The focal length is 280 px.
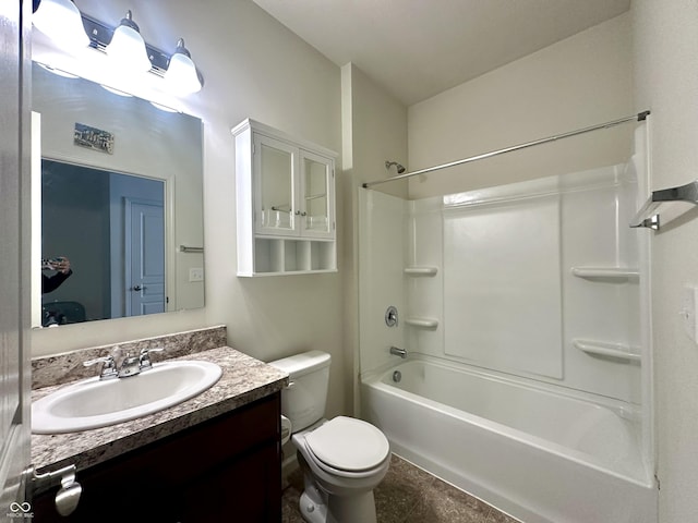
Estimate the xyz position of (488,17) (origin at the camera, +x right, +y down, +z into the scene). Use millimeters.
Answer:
(810, -1420, 1653)

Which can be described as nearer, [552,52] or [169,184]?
[169,184]

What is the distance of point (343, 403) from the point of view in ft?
6.61

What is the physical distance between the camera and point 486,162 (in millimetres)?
2170

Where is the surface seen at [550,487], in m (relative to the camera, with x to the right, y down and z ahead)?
(0.91, 1.02, 1.28)

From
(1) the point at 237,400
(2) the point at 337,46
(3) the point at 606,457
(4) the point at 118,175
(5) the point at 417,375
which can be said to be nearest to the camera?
(1) the point at 237,400

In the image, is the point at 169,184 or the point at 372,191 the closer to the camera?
the point at 169,184

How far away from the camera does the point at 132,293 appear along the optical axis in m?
1.14

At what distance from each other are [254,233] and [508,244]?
1.69 metres

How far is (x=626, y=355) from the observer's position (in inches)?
60.1

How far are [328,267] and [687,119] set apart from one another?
1.54 m

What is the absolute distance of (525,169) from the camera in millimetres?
2012

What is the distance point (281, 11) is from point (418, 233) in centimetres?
174

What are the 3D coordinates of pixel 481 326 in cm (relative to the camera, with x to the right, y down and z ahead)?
(98, 48, 210)

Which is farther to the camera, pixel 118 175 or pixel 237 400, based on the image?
pixel 118 175

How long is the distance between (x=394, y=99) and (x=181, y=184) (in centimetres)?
192

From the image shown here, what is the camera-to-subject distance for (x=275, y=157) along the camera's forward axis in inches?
59.9

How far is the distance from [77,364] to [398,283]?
1.96 m

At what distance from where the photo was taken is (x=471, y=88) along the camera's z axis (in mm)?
2221

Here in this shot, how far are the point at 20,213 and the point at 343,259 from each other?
169 cm

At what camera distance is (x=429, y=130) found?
245 centimetres

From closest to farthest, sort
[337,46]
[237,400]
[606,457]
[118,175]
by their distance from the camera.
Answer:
1. [237,400]
2. [118,175]
3. [606,457]
4. [337,46]

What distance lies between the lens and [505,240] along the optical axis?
200cm
